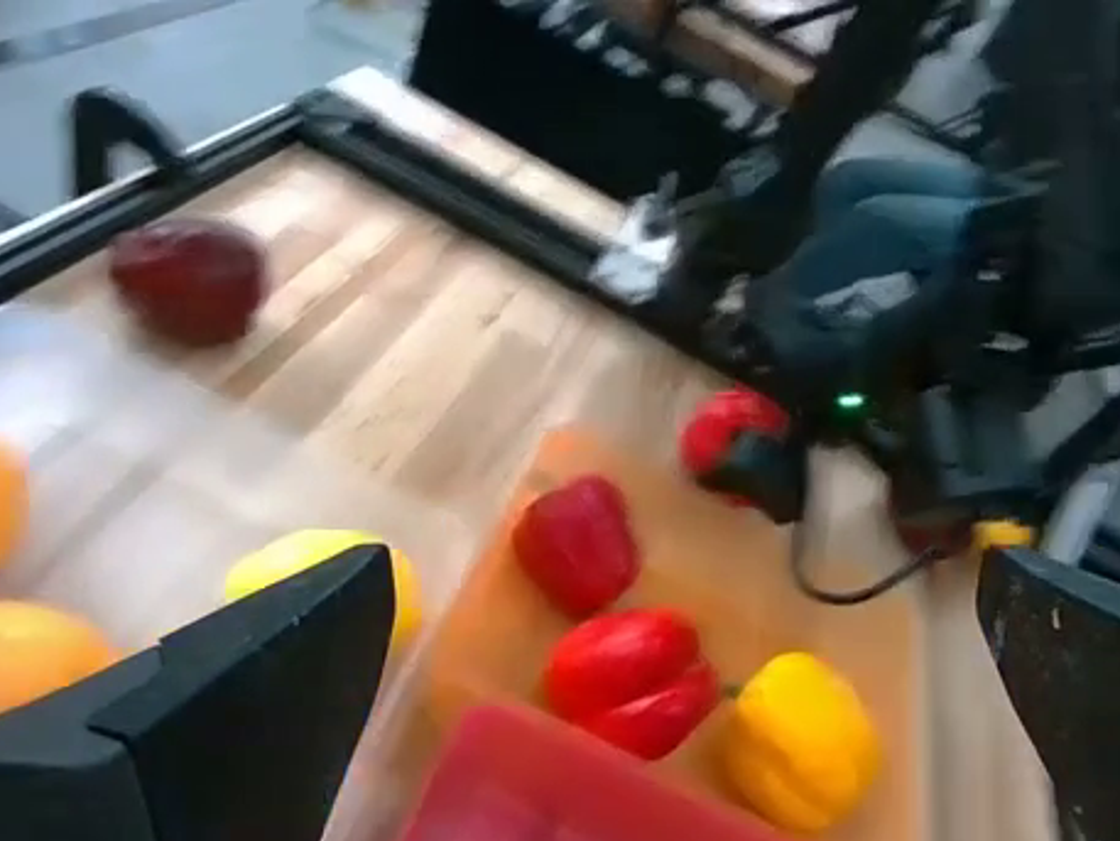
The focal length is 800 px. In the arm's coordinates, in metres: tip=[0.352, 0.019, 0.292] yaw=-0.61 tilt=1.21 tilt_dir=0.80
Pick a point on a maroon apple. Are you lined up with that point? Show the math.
Maroon apple: pixel (189, 273)
Going straight down, the gripper lands: below the picture
Gap right in the picture ≈ -0.184 m
Gap up in the picture ≈ 0.334 m
Picture right, in the arm's axes = (cos(yaw), sin(yaw)) = (cos(-0.61), sin(-0.61)) = (0.820, -0.573)
Picture up, in the arm's axes = (-sin(yaw), cos(yaw)) = (0.573, 0.820)
Move = gap right × picture right + gap up × picture up = -0.184 × (0.820, -0.573) + 0.334 × (0.573, 0.820) = (0.041, 0.379) m
New position = tip + move = (0.352, 0.019) + (0.041, 0.379) = (0.393, 0.398) m
Length of the move = √(0.041² + 0.379²) = 0.381 m
Lined up (within 0.02 m)? 0.381 ≥ 0.02, so no
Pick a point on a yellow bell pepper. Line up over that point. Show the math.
Yellow bell pepper: pixel (800, 744)
Going straight down, the gripper lands: below the picture
Gap right in the picture ≈ 0.186 m
Gap up in the picture ≈ 0.126 m
Picture right, in the arm's axes = (cos(yaw), sin(yaw)) = (cos(-0.61), sin(-0.61)) = (0.820, -0.573)
Picture up, in the arm's axes = (-sin(yaw), cos(yaw)) = (0.573, 0.820)
Move = gap right × picture right + gap up × picture up = 0.186 × (0.820, -0.573) + 0.126 × (0.573, 0.820) = (0.225, -0.003) m
New position = tip + move = (0.352, 0.019) + (0.225, -0.003) = (0.577, 0.016) m
Length of the move = √(0.225² + (-0.003)²) = 0.225 m
Lined up already (within 0.02 m)? 0.225 ≥ 0.02, so no
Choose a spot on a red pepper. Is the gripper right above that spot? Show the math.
Red pepper: pixel (631, 685)
Going straight down, the gripper lands: below the picture
Gap right in the picture ≈ 0.087 m
Gap up in the picture ≈ 0.129 m
Picture right, in the arm's axes = (cos(yaw), sin(yaw)) = (cos(-0.61), sin(-0.61)) = (0.820, -0.573)
Picture up, in the arm's axes = (-sin(yaw), cos(yaw)) = (0.573, 0.820)
Move = gap right × picture right + gap up × picture up = 0.087 × (0.820, -0.573) + 0.129 × (0.573, 0.820) = (0.145, 0.056) m
New position = tip + move = (0.352, 0.019) + (0.145, 0.056) = (0.497, 0.075) m
Length of the move = √(0.145² + 0.056²) = 0.155 m
Lined up (within 0.02 m)? 0.155 ≥ 0.02, so no
